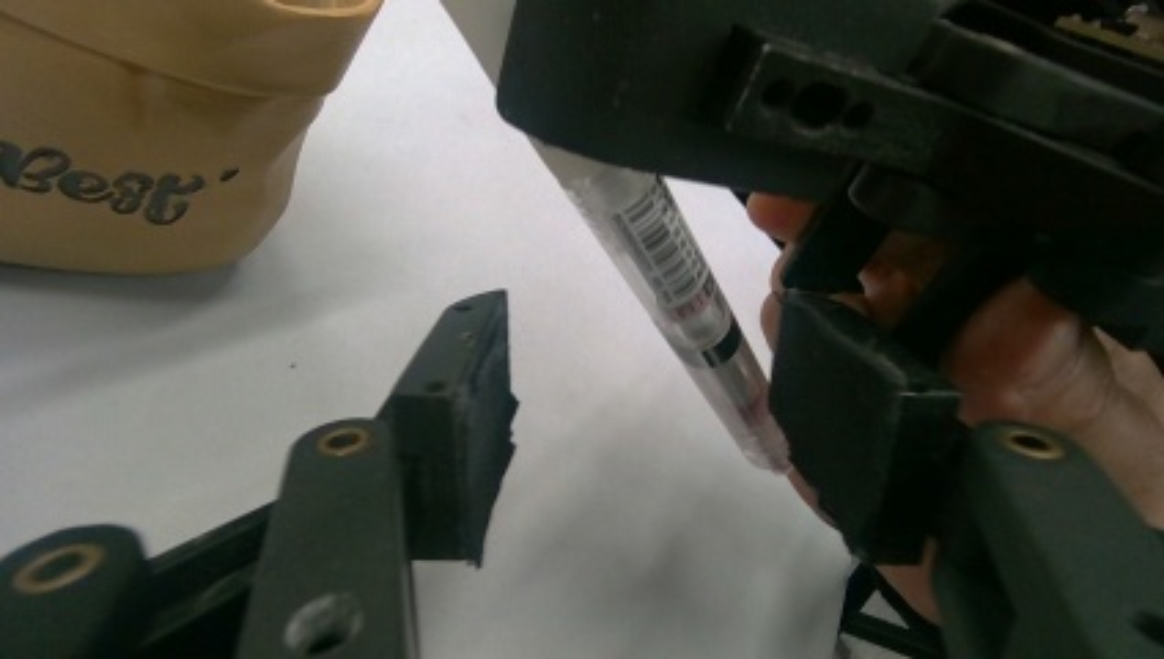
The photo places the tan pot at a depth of 9.9 cm.
